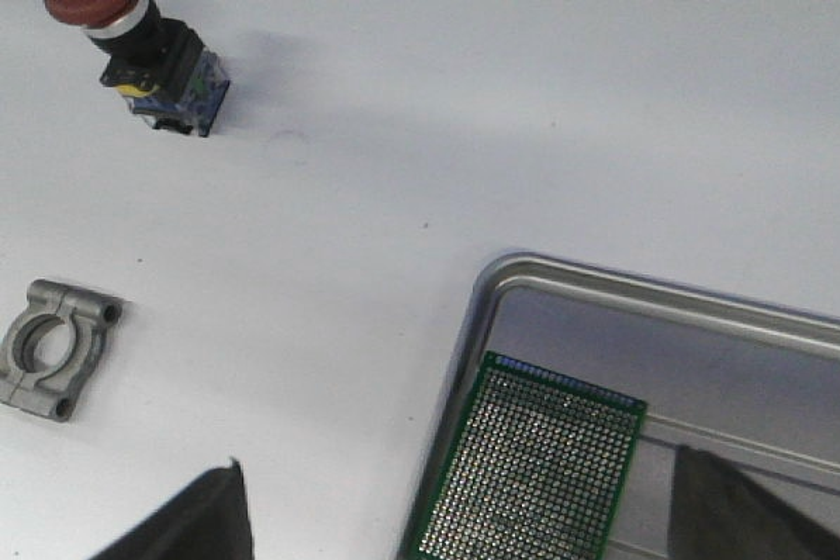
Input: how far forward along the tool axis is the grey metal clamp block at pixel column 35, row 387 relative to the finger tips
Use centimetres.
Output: 14.8 centimetres more.
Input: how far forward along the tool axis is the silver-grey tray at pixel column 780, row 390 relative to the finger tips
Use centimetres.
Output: 11.9 centimetres more.
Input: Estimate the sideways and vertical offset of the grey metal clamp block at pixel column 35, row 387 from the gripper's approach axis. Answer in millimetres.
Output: It's 165 millimetres left and 49 millimetres down.
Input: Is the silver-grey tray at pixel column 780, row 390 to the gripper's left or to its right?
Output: Right, that's it.
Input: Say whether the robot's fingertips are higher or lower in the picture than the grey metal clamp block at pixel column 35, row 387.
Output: In the picture, the robot's fingertips appear lower than the grey metal clamp block at pixel column 35, row 387.
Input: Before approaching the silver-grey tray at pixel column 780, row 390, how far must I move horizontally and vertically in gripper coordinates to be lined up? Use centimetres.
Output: Shift 11.1 centimetres right and 3.5 centimetres down.
